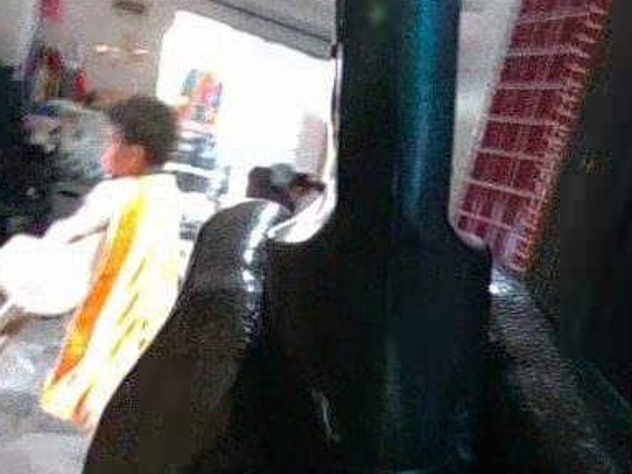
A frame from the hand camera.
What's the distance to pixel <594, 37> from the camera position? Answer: 86 centimeters
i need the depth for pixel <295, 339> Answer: 6 centimeters
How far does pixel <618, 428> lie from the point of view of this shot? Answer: 6 centimeters
